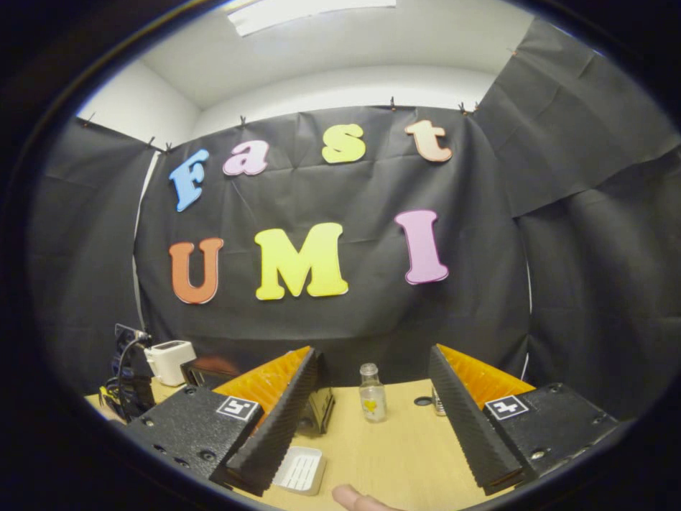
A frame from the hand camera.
real distance the spot at pixel (253, 105) to the spot at pixel (554, 264) (centimetres):
184.7
depth reading for the spot at pixel (544, 291) (centimetres):
57.1
the spot at pixel (544, 291)–the spot at pixel (202, 164) distance (centimetres):
162.7
closest to lens, the spot at pixel (554, 264) or the spot at pixel (202, 164):
spot at pixel (554, 264)
distance from the spot at pixel (447, 172) to the spot at pixel (371, 320) (centimetres):
72.9
